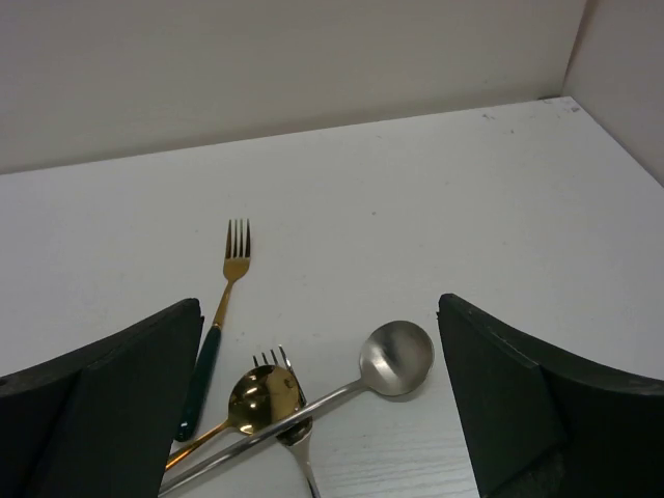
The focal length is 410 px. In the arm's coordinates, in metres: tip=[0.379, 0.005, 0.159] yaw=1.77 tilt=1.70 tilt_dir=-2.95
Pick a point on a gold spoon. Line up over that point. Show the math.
Gold spoon: pixel (266, 394)
Going straight down, the gripper lands at: (355, 453)
Error right in the picture ≈ -0.052 m
Error up in the picture ≈ 0.028 m
Picture right, in the arm's axes = (cos(yaw), sin(yaw)) = (cos(1.77), sin(1.77)) = (-0.198, 0.980)
Picture up, in the arm's axes = (-sin(yaw), cos(yaw)) = (-0.980, -0.198)
Move = error right × picture right + error up × picture up = -0.052 × (-0.198, 0.980) + 0.028 × (-0.980, -0.198) = (-0.017, -0.057) m
Goal = tip + move = (0.379, 0.005) + (-0.017, -0.057) = (0.362, -0.052) m
Distance to move = √((-0.017)² + (-0.057)²) = 0.059 m
Lined up before the move (within 0.02 m)? 0.059 ≥ 0.02, so no
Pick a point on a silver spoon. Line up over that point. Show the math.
Silver spoon: pixel (397, 353)
Going straight down, the gripper lands at: (355, 453)
Error right in the picture ≈ 0.031 m
Error up in the picture ≈ 0.052 m
Picture right, in the arm's axes = (cos(yaw), sin(yaw)) = (cos(1.77), sin(1.77)) = (-0.198, 0.980)
Picture up, in the arm's axes = (-sin(yaw), cos(yaw)) = (-0.980, -0.198)
Move = error right × picture right + error up × picture up = 0.031 × (-0.198, 0.980) + 0.052 × (-0.980, -0.198) = (-0.057, 0.020) m
Goal = tip + move = (0.379, 0.005) + (-0.057, 0.020) = (0.322, 0.025) m
Distance to move = √((-0.057)² + 0.020²) = 0.060 m
Lined up before the move (within 0.02 m)? 0.060 ≥ 0.02, so no
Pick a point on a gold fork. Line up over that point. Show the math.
Gold fork: pixel (239, 241)
Going straight down, the gripper lands at: (355, 453)
Error right in the picture ≈ -0.100 m
Error up in the picture ≈ 0.190 m
Picture right, in the arm's axes = (cos(yaw), sin(yaw)) = (cos(1.77), sin(1.77)) = (-0.198, 0.980)
Picture up, in the arm's axes = (-sin(yaw), cos(yaw)) = (-0.980, -0.198)
Move = error right × picture right + error up × picture up = -0.100 × (-0.198, 0.980) + 0.190 × (-0.980, -0.198) = (-0.166, -0.136) m
Goal = tip + move = (0.379, 0.005) + (-0.166, -0.136) = (0.213, -0.131) m
Distance to move = √((-0.166)² + (-0.136)²) = 0.215 m
Lined up before the move (within 0.02 m)? 0.215 ≥ 0.02, so no
